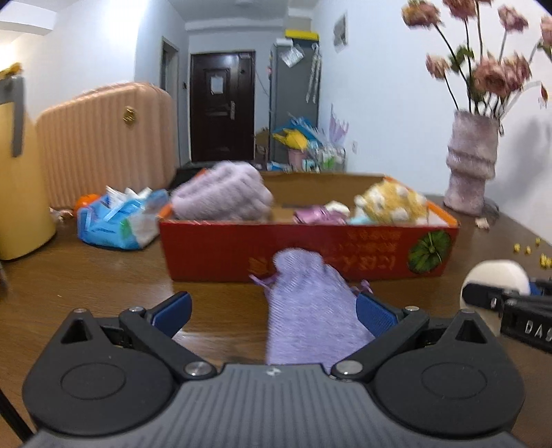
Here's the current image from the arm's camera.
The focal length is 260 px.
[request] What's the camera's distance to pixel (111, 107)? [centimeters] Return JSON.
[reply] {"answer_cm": 34.6}
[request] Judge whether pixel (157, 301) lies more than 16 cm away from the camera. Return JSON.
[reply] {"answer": true}
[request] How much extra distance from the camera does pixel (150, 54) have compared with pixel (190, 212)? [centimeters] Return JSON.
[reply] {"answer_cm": 200.5}
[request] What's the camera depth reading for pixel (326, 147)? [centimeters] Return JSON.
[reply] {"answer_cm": 207.6}
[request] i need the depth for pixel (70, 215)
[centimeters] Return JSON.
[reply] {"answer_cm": 40.0}
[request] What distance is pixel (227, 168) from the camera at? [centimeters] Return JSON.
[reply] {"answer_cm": 25.7}
